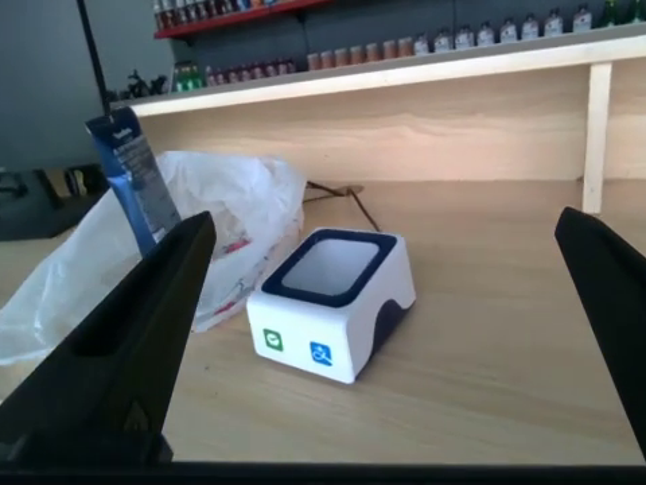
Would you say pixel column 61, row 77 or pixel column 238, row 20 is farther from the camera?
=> Pixel column 238, row 20 lies farther out.
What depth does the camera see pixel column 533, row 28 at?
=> Estimated at 1.609 m.
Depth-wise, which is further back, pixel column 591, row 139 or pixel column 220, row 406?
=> Looks like pixel column 591, row 139.
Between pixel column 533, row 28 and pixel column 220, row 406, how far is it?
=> 1.815 m or so.
